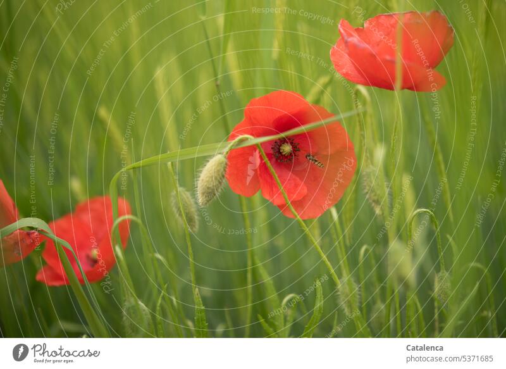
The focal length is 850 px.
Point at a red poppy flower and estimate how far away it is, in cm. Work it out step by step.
Location: (291, 155)
Edge pixels: (242, 121), (343, 192)
Span in pixels = √((343 − 242)² + (192 − 121)²) = 123 px
Actual span ≈ 5.0 cm
Depth = focal length × actual span / span in pixels = 850 × 5.0 / 123 = 34.6 cm
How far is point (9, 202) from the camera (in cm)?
36.5
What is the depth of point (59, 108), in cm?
37.6
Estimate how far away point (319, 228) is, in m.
0.366
